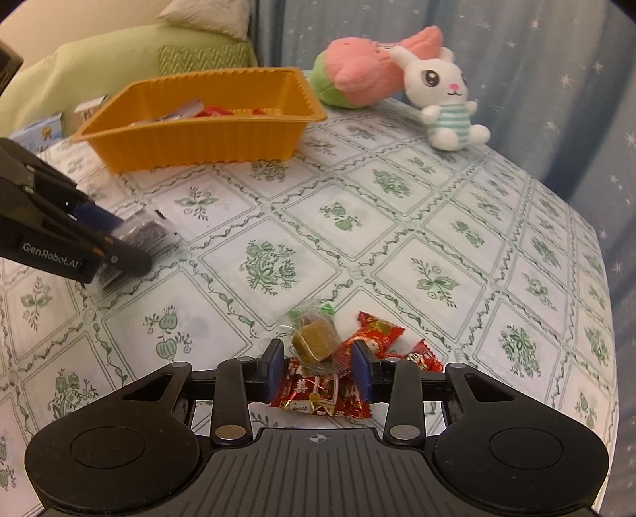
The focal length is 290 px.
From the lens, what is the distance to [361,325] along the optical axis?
0.626 feet

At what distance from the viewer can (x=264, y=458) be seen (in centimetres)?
4.9

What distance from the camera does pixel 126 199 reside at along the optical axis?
24.6cm

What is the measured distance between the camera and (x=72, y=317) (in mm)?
161

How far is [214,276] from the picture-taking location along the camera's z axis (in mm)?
205

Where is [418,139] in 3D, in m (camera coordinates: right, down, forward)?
(0.165, -0.219, 0.428)

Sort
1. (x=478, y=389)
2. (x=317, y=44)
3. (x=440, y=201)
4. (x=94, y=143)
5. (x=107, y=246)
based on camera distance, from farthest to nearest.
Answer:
(x=317, y=44) > (x=440, y=201) > (x=94, y=143) > (x=107, y=246) > (x=478, y=389)

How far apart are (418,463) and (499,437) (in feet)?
0.068

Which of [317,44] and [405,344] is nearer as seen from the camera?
[405,344]

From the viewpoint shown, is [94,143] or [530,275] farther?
[530,275]

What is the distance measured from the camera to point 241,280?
0.207m

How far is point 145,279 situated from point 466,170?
0.432 metres

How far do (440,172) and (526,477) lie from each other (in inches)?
15.17

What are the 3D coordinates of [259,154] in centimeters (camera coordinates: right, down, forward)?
(-6.1, -13.0, 29.7)

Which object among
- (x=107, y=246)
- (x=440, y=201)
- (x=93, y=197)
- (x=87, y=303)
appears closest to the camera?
(x=107, y=246)

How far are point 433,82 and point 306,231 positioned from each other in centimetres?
32.3

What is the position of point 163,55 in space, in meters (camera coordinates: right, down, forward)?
(-0.649, -0.929, 0.875)

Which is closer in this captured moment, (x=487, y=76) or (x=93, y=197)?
(x=93, y=197)

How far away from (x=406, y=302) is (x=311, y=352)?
0.099 metres

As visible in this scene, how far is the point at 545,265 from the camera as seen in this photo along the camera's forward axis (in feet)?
0.905

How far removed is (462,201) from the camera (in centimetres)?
31.8

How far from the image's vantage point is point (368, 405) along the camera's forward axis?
0.517ft

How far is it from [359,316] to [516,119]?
60.1 centimetres
